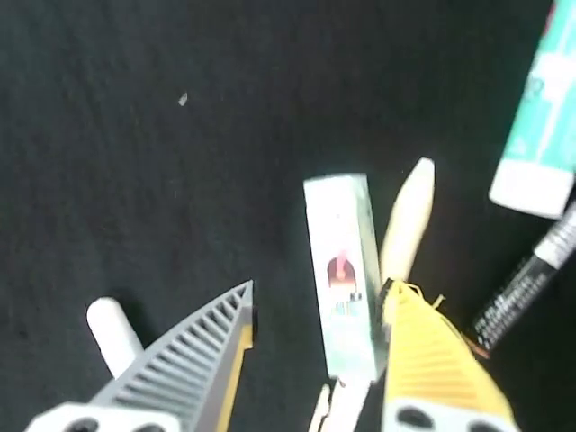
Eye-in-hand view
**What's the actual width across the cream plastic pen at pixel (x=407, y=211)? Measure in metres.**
0.012 m wide.

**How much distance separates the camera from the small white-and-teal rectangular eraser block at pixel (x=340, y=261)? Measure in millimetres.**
131 mm, roughly.

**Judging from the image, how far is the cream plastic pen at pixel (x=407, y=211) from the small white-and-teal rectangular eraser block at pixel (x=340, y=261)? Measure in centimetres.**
Around 2.8 cm.

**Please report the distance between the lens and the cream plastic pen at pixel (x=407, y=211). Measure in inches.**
Its depth is about 5.3 in.

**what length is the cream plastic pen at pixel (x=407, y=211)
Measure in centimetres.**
4.2 cm, roughly.

